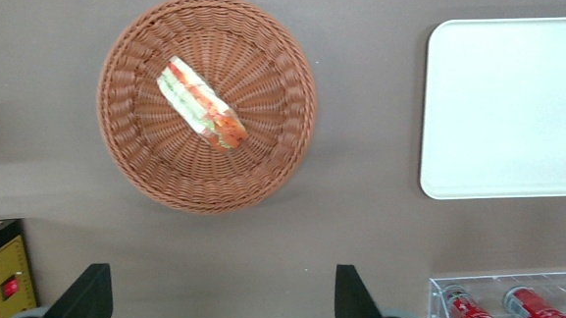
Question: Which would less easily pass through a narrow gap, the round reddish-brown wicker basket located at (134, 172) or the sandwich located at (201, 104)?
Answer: The round reddish-brown wicker basket.

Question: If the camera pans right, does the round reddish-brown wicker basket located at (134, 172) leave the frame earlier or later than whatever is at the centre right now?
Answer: Earlier.

